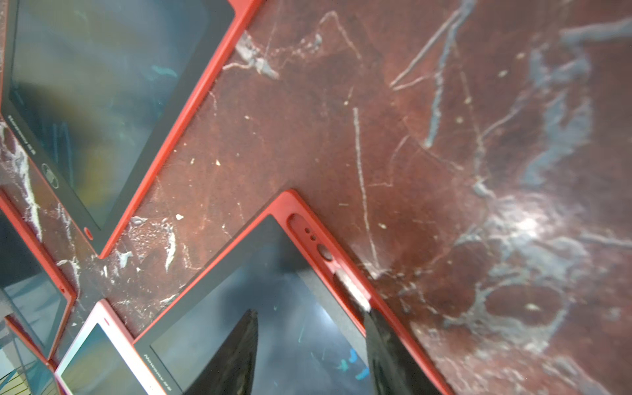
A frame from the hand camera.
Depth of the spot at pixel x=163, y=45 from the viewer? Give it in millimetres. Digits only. 104
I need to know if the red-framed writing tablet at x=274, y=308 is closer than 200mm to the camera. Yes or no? Yes.
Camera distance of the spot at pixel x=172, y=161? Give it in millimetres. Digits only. 126
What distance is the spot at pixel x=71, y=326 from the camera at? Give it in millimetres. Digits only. 262
